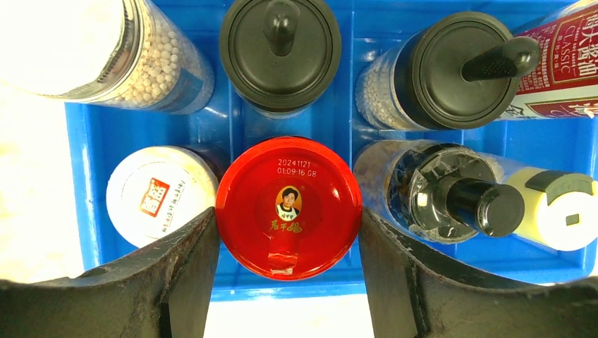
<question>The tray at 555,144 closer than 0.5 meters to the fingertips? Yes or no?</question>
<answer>yes</answer>
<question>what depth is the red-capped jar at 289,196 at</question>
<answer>0.132 meters</answer>
